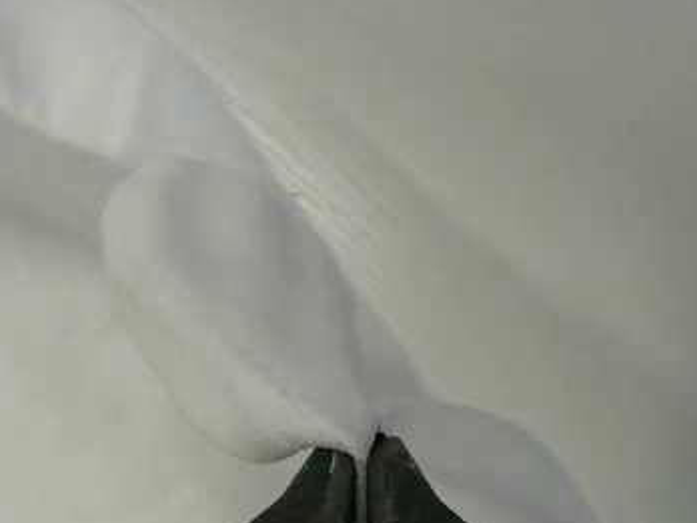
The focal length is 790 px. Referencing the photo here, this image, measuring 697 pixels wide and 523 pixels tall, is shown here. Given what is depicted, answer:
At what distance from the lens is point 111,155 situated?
1.218 ft

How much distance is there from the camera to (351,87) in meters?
0.381

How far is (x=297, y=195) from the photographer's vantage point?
36.6cm

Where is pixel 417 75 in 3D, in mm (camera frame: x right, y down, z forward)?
(33, -87, 384)

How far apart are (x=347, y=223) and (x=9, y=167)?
6.17 inches

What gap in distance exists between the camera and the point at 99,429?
0.336 metres

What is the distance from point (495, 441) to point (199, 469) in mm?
130

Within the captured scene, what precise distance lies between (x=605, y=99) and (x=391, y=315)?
0.493 feet

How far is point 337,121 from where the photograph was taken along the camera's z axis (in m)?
0.376

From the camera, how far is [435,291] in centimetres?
35.8

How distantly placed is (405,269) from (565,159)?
0.310ft

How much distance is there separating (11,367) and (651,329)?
0.946 ft

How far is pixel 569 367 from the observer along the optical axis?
13.90 inches

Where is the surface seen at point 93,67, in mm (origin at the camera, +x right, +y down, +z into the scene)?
(-121, -91, 384)

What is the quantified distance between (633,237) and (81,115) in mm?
264

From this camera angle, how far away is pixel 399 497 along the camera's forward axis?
10.3 cm

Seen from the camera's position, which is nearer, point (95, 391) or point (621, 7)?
point (95, 391)

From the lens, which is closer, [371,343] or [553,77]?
[371,343]

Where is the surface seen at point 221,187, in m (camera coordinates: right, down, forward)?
(-0.059, -0.033, 0.371)

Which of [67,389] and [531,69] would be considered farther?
[531,69]

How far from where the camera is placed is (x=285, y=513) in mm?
101
